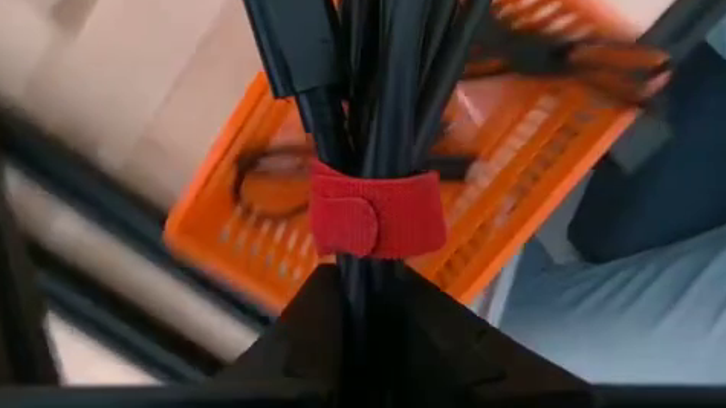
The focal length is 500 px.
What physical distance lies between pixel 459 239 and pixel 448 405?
151 mm

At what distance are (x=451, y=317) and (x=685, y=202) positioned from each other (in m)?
0.532

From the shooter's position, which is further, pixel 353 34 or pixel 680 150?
pixel 680 150

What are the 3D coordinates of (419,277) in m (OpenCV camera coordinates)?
(0.011, 0.015, 0.099)

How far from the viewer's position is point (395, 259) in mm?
87

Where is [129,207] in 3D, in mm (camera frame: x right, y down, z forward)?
(-110, 1, 224)

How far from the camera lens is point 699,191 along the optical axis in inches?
20.29

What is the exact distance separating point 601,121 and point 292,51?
0.138 metres

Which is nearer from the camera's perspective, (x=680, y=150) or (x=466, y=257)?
(x=466, y=257)

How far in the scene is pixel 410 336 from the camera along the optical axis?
8.4 centimetres

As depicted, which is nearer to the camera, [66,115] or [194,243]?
[194,243]

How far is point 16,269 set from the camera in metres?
0.139

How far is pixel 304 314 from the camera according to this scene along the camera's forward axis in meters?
0.079

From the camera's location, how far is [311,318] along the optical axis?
0.078 meters

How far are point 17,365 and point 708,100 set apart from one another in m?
0.599

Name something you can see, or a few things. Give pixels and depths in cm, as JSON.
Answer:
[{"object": "orange basket", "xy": [547, 78], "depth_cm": 18.1}]

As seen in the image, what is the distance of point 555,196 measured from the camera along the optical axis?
186 millimetres

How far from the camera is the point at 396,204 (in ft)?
0.269
